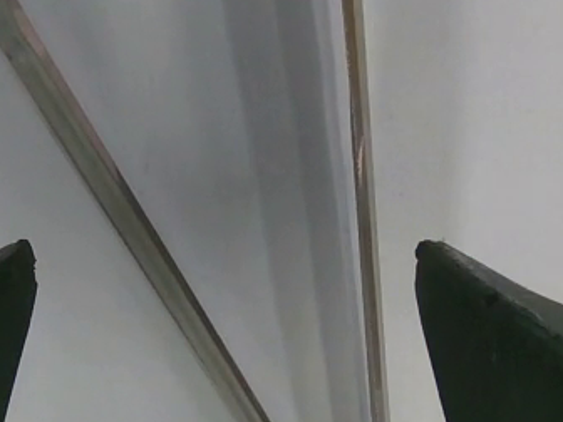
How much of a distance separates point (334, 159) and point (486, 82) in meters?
0.044

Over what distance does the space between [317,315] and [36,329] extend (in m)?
0.086

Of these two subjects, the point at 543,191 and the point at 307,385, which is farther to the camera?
the point at 307,385

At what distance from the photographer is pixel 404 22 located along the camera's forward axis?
168mm

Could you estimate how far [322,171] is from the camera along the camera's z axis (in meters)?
0.181

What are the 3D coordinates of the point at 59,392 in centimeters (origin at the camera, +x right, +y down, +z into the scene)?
(-7.1, 5.8, 20.5)

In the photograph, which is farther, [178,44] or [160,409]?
[160,409]

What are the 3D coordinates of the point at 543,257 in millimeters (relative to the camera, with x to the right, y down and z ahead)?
(73, 13, 190)

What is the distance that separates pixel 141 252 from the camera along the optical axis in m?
0.189

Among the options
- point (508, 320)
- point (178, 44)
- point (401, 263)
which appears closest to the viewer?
point (508, 320)

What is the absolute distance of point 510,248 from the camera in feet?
0.620

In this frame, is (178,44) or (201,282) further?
(201,282)

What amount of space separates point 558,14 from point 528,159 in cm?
3.8

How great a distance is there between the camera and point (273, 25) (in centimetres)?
16.8

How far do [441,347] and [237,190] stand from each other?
73mm

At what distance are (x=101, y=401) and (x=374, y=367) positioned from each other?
0.282 feet

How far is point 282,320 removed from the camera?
7.73 inches

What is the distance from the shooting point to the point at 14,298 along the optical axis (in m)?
0.133

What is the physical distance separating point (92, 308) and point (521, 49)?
0.460 feet

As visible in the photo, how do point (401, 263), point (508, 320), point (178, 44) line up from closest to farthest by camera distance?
1. point (508, 320)
2. point (178, 44)
3. point (401, 263)

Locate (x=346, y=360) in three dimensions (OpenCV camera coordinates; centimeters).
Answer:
(1.9, 4.5, 20.1)

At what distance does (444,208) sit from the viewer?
18.5 centimetres

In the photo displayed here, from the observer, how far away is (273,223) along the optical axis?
186mm
